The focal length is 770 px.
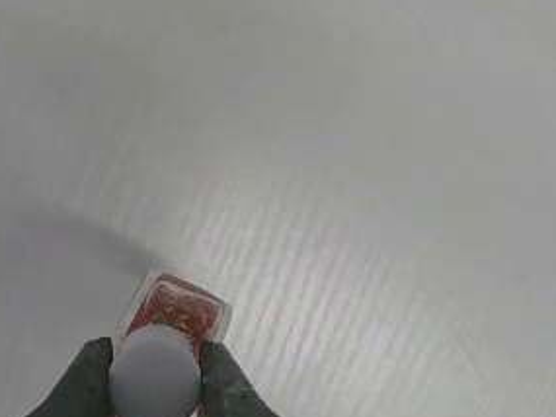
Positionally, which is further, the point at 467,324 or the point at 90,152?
the point at 467,324

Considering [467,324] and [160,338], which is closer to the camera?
[160,338]

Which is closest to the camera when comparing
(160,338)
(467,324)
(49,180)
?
(160,338)

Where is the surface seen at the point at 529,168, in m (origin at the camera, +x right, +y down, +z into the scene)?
(0.070, -0.011, 0.229)

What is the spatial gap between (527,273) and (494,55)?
0.204 feet

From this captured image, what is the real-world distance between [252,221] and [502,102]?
77 millimetres

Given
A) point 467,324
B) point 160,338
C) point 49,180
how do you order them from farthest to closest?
point 467,324 > point 49,180 > point 160,338

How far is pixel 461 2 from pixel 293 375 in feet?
0.37

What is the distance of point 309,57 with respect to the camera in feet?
0.70

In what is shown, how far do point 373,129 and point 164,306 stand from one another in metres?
0.09

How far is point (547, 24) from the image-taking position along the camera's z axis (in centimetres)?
22.9

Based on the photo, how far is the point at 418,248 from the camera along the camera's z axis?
223 mm

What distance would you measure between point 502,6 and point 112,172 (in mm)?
117

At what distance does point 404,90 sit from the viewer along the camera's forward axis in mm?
221

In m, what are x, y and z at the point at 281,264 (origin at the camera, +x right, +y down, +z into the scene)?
(0.001, 0.016, 0.215)

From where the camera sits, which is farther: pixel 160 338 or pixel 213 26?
pixel 213 26

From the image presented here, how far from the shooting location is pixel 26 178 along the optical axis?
0.20m

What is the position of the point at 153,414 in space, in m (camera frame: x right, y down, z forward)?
(-0.020, 0.032, 0.117)

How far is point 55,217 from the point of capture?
20.1cm

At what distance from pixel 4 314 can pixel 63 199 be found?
3.5 centimetres

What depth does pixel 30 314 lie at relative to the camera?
0.20m

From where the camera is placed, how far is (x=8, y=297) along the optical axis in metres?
0.20

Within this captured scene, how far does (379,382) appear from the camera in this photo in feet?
0.73
